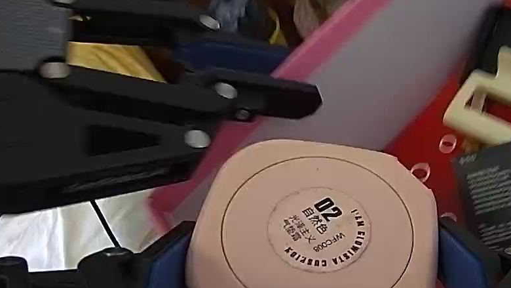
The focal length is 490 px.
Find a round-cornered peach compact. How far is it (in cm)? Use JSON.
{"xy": [312, 264], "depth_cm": 11.9}
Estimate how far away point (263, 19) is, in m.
1.031
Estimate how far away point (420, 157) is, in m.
0.277
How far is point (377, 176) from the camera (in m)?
0.140
